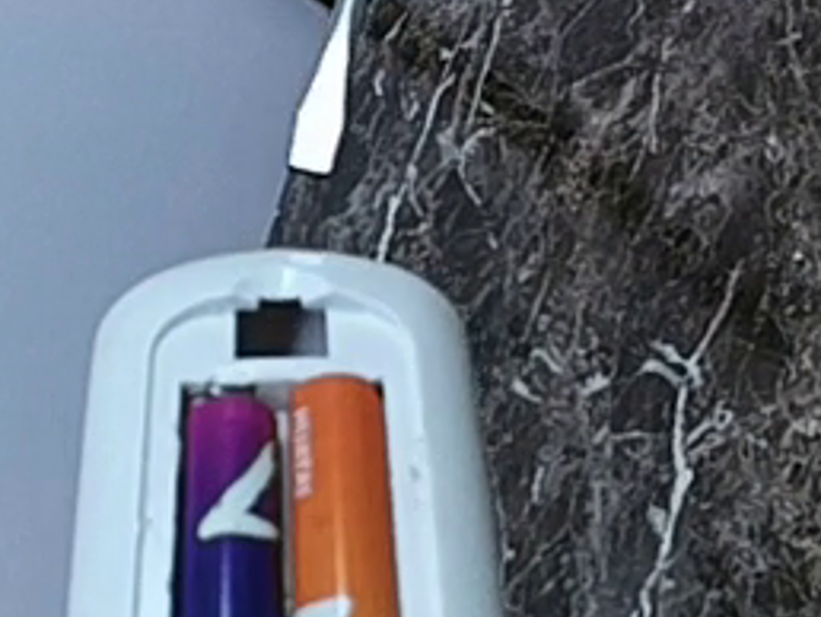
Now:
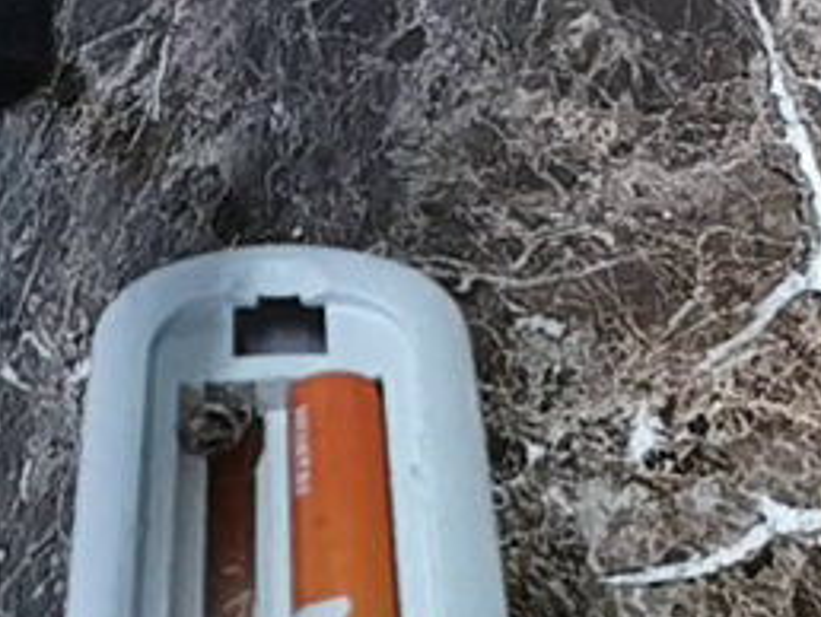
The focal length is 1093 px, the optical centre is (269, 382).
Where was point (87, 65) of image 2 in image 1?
[580, 101]
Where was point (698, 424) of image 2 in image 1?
out of view
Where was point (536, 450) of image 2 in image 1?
out of view
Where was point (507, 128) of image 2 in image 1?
out of view
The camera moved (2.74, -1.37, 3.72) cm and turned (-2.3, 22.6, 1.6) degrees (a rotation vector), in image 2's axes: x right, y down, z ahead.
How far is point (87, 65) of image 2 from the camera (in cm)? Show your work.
Same point in image 1: (580, 101)
Lens distortion: too large to triangulate
Depth by eye ≈ 49.5 cm
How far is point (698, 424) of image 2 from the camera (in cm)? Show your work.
Same point in image 1: out of view, so can't triangulate
Depth by eye ≈ 26.3 cm
